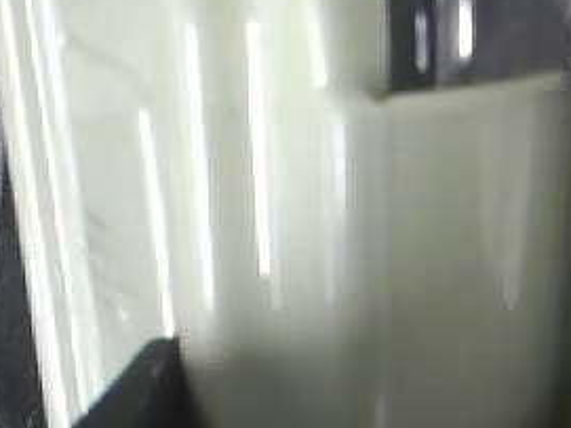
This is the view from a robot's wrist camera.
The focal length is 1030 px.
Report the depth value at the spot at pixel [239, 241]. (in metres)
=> 0.093 metres.
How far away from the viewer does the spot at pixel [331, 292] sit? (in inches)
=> 3.4 inches.
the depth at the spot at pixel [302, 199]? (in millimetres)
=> 86 millimetres.
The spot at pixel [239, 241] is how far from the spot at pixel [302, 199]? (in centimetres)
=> 1.0 centimetres.
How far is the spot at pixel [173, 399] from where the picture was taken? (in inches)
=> 4.2 inches.
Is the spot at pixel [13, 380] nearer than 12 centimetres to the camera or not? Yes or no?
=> No.
